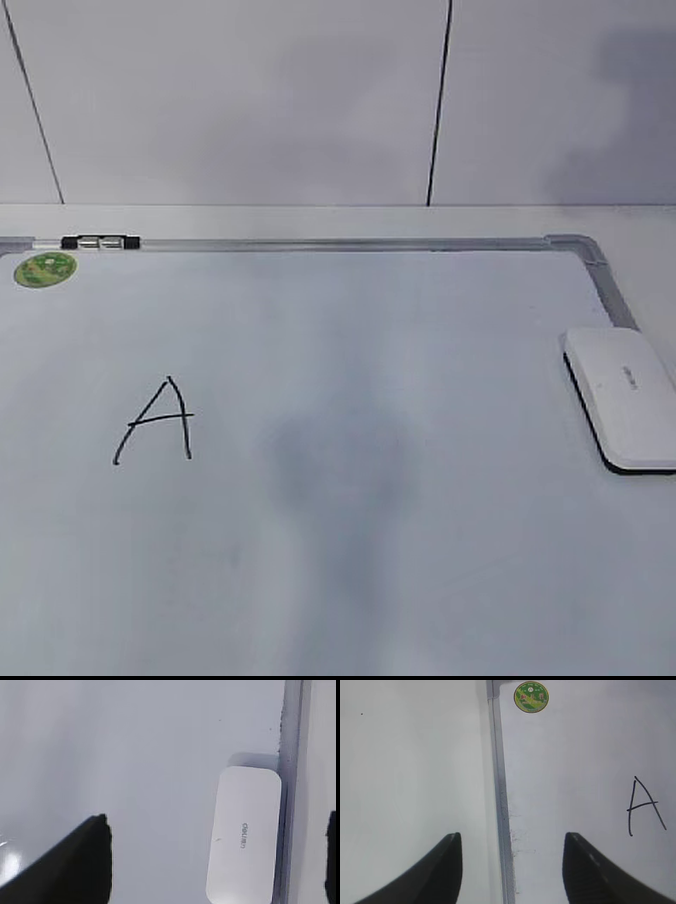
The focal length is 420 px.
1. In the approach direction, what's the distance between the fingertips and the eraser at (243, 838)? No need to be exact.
9 inches
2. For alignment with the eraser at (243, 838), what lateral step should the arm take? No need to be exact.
Right: 1 inch
